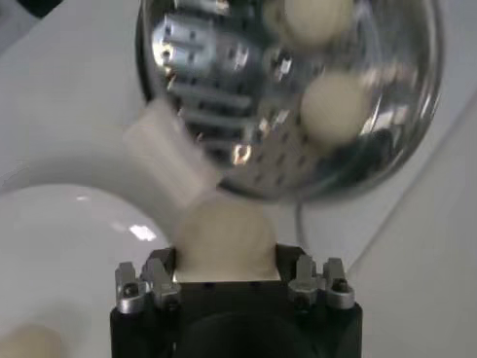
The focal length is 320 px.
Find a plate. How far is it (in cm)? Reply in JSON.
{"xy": [19, 272], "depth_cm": 40.5}
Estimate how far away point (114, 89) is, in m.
0.44
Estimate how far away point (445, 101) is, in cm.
60.8
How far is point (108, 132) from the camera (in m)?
0.44
